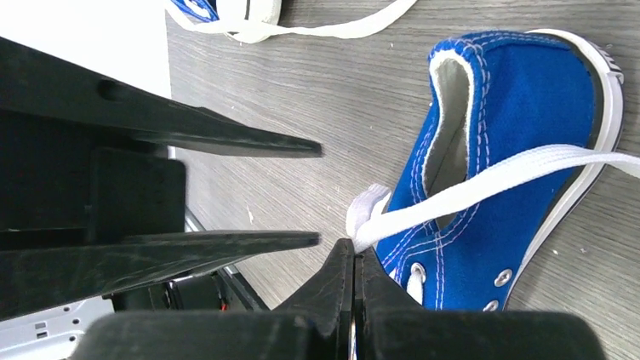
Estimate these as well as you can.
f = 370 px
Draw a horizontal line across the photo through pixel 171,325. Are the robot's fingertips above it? yes
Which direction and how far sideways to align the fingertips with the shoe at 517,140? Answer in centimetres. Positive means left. -5.1
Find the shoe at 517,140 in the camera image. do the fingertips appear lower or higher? lower
